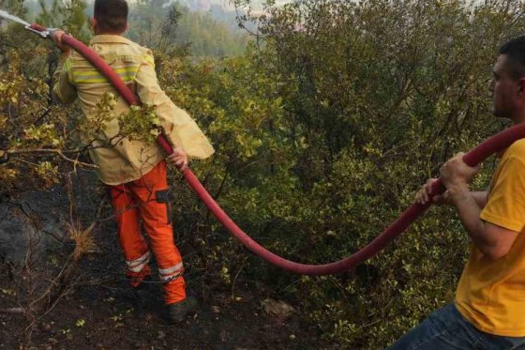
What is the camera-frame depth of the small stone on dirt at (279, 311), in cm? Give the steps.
Edge pixels: (261, 301), (292, 314)
True size across the line of sight ≈ 23.9 cm
Size in pixels = √((292 − 261)² + (314 − 301)²) = 34 px
Focal length ≈ 620 px
Distance = focal length × true size ÷ size in pixels = 620 × 23.9 ÷ 34 = 435.8 cm
